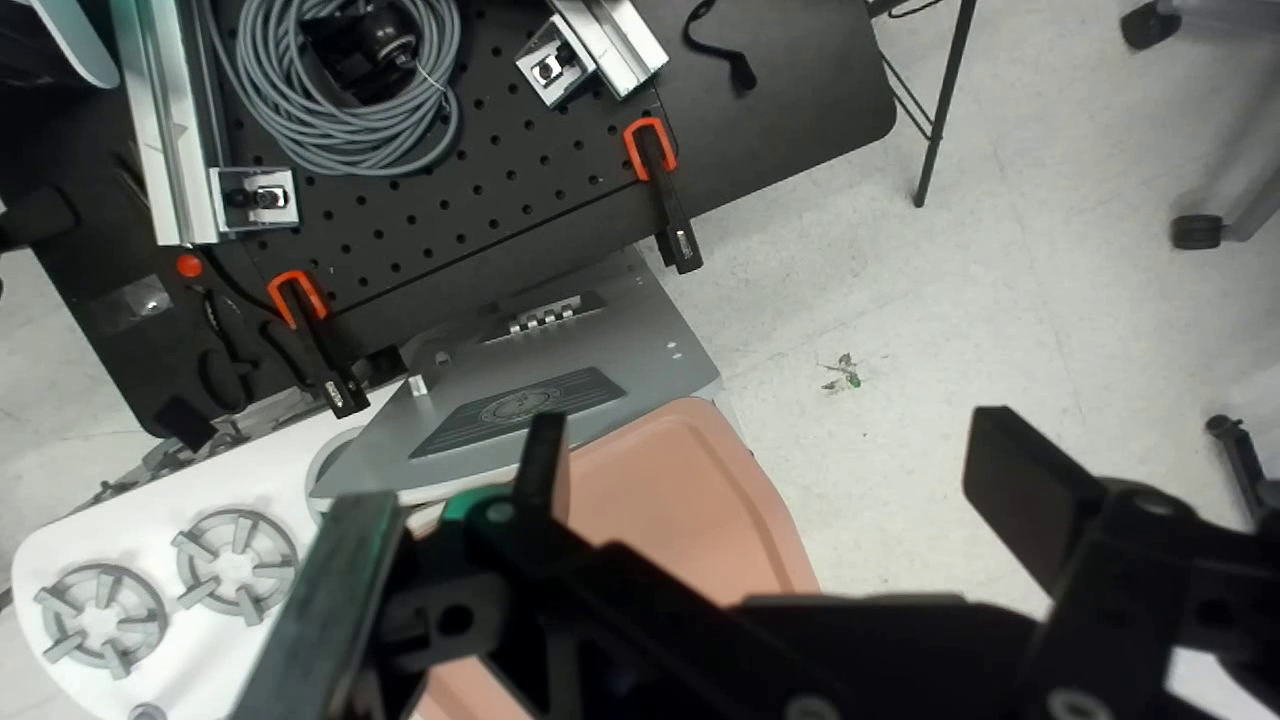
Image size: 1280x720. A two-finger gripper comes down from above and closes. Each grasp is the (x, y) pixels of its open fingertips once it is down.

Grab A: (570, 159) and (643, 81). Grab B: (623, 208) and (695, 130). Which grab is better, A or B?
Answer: B

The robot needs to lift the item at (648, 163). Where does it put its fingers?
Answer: [[643, 204], [687, 187]]

